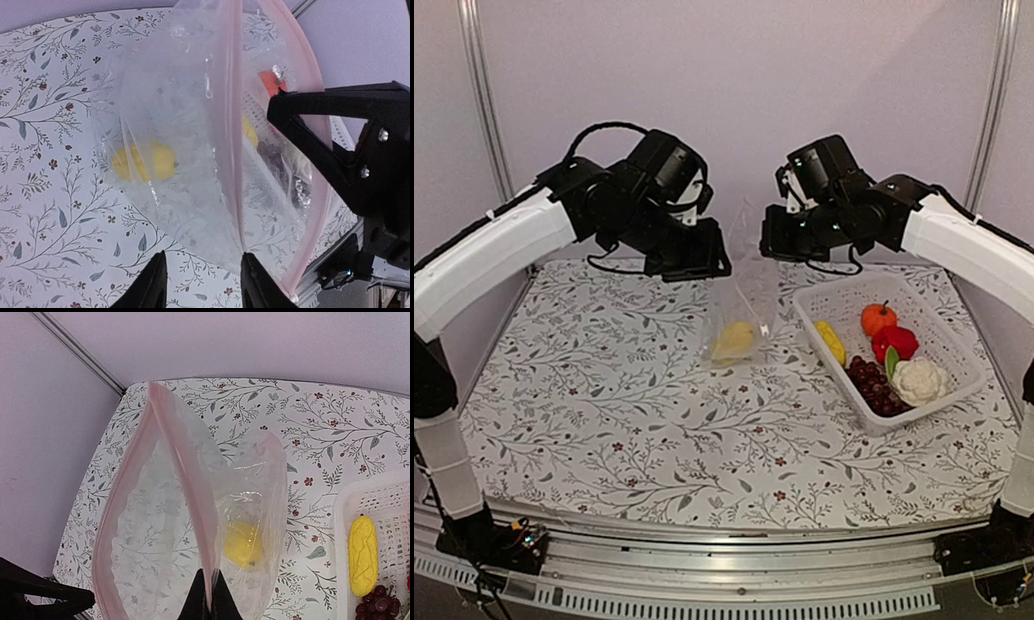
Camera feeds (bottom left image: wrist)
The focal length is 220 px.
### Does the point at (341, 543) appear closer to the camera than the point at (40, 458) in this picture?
Yes.

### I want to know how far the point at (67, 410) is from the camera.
~58.0 centimeters.

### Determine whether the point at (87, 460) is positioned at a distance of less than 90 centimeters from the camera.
Yes.

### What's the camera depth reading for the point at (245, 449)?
~43.0 centimeters.

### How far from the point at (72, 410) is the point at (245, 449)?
~54.9 centimeters.

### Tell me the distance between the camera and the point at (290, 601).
~28.9 centimeters.

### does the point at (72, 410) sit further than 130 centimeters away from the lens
No.

